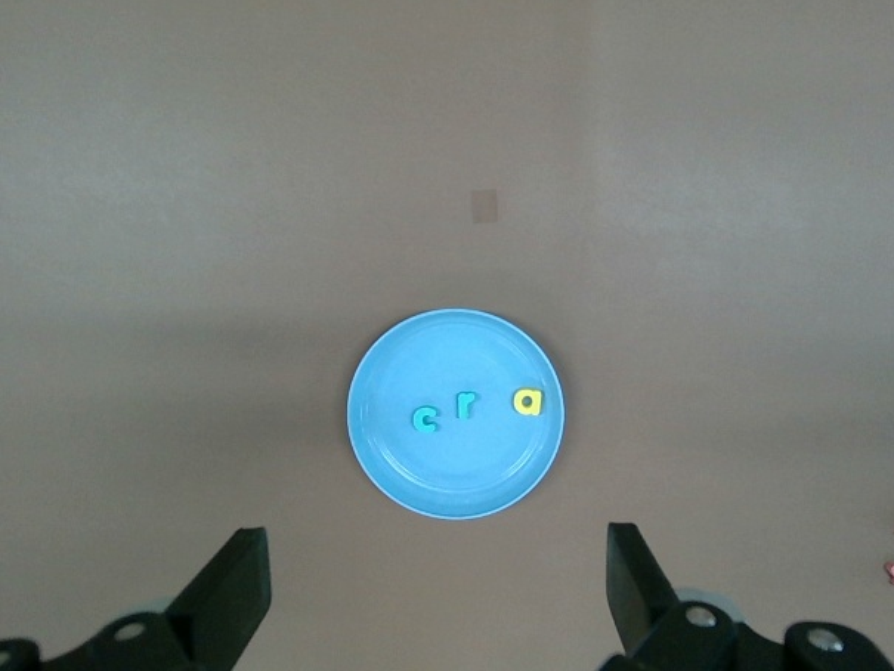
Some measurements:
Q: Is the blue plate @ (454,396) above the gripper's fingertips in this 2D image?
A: yes
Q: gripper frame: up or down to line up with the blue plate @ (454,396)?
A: down
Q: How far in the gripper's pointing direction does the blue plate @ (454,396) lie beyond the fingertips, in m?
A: 0.377 m
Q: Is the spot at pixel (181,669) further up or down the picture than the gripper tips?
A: down
